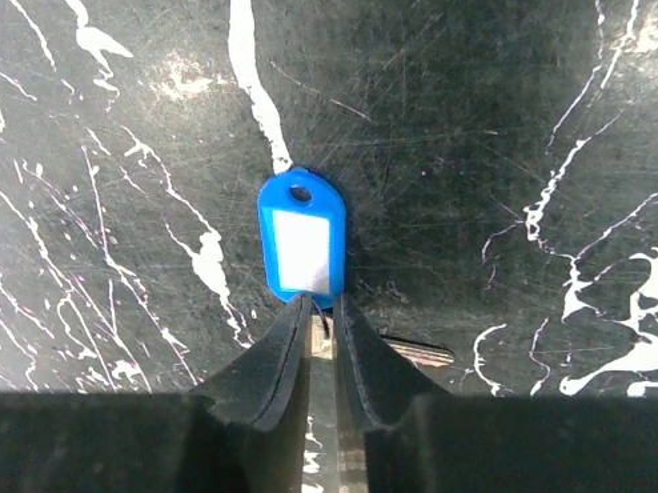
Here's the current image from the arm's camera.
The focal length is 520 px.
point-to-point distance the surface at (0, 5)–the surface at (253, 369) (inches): 4.0
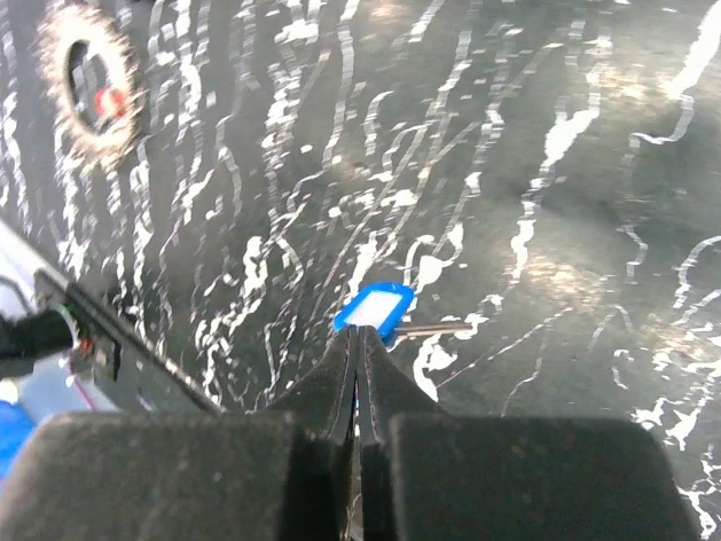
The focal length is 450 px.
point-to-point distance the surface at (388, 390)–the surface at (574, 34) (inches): 8.1
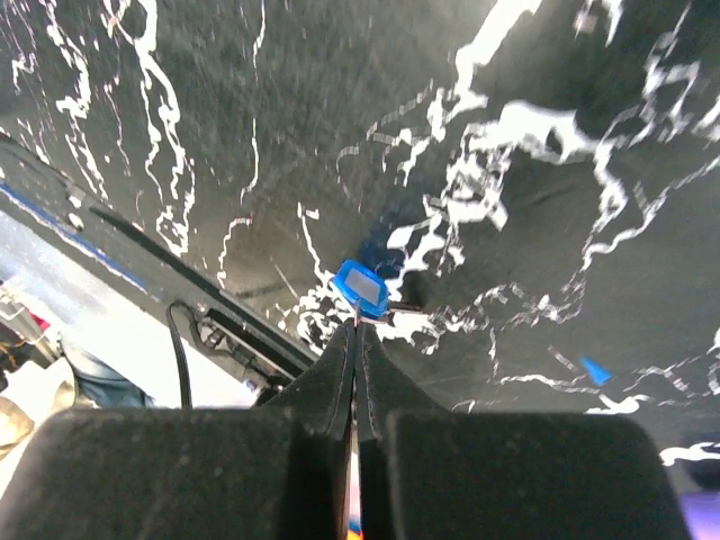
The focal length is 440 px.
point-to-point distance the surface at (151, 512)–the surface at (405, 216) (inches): 5.6
